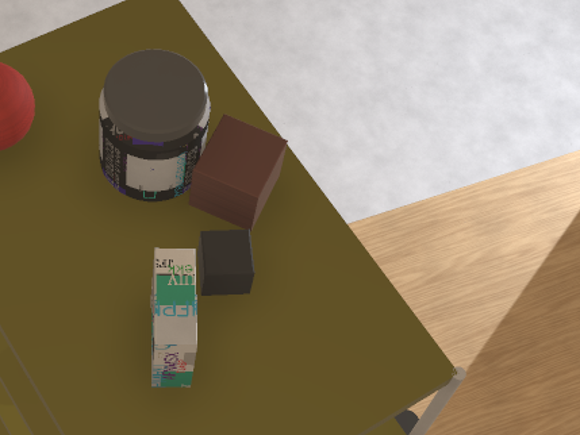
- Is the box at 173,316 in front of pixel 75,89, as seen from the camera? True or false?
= True
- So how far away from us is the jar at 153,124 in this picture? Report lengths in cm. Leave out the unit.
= 84.3
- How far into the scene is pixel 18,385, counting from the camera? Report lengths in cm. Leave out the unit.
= 99.8
